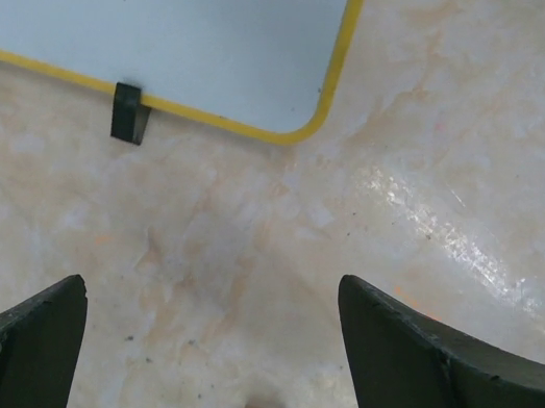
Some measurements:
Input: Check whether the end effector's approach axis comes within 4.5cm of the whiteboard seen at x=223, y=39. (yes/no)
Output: yes
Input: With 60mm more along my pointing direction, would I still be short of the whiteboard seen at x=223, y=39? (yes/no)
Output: yes
